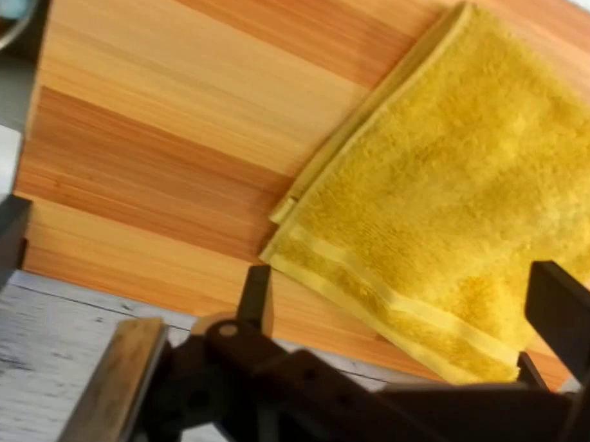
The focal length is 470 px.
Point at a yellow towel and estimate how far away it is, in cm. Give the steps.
Pixel: (479, 184)
Edges: (366, 323), (576, 95)
Size in the image = sqrt((576 - 366)^2 + (323 - 95)^2) = 310 px
Physical size ≈ 17.3 cm
Distance = focal length * physical size / size in the image = 470 * 17.3 / 310 = 26.2 cm
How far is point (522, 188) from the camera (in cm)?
25.7
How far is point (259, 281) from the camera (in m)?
0.139
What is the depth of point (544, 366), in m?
0.344
